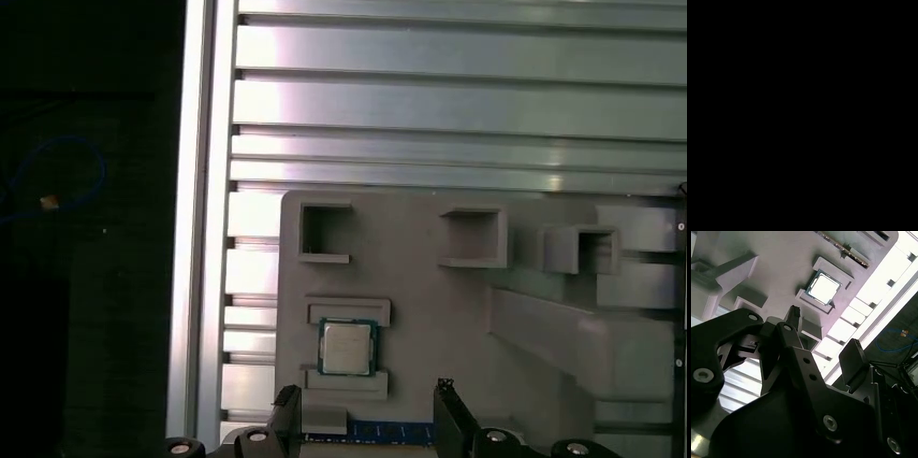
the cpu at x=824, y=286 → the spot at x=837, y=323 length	7.2 centimeters
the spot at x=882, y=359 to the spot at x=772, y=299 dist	129.8 centimeters
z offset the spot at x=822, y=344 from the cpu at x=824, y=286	7.6 centimeters
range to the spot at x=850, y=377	13.0 centimeters
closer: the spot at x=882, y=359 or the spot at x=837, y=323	The spot at x=837, y=323
